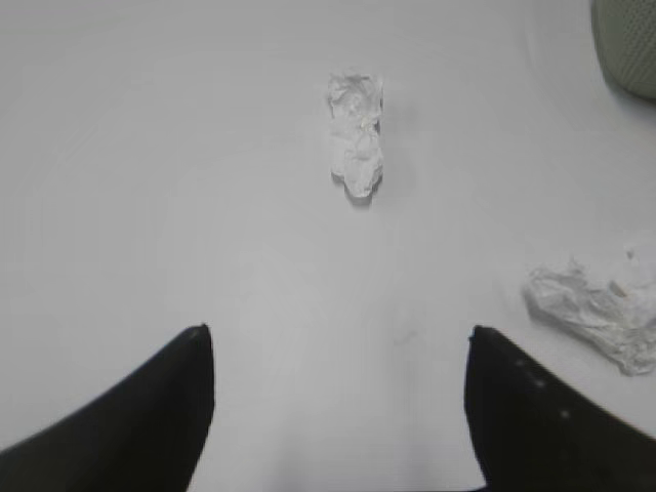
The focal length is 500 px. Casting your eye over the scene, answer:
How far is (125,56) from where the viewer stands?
0.40m

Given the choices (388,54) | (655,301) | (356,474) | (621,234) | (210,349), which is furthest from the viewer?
(388,54)

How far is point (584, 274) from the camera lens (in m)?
0.29

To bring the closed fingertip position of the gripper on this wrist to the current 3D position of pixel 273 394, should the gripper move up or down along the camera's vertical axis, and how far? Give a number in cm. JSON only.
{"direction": "down", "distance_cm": 6.5}

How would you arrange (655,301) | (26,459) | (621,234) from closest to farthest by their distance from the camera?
(26,459) → (655,301) → (621,234)

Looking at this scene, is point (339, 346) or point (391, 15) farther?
point (391, 15)

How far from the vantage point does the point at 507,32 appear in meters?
0.42

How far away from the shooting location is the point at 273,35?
0.41 metres

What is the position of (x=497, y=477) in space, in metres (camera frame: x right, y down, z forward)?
(0.034, 0.049, 0.101)

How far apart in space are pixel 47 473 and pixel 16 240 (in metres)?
0.32

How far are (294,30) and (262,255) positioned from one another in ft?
0.66

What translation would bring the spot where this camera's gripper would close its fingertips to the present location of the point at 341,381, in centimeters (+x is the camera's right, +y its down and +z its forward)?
(0.6, 5.9, 17.9)

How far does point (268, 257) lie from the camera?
331 millimetres

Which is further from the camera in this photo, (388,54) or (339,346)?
(388,54)

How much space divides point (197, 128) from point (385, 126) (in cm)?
14.0

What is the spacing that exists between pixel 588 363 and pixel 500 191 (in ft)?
0.41

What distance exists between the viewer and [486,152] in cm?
37.2

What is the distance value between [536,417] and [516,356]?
0.02 m

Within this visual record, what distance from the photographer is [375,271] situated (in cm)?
32.9

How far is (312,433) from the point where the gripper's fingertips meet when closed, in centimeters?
18.7

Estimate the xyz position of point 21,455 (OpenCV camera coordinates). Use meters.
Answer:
(-0.042, 0.031, 0.069)

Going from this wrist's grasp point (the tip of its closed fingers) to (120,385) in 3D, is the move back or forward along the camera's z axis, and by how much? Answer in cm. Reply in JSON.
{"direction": "back", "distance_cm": 3.1}

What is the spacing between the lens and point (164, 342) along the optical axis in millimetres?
306

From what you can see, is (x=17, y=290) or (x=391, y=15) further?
(x=391, y=15)

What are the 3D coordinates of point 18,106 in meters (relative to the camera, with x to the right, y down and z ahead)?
(-0.229, -0.091, 0.376)

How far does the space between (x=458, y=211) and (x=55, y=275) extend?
268 millimetres

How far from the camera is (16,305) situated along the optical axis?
0.31 meters
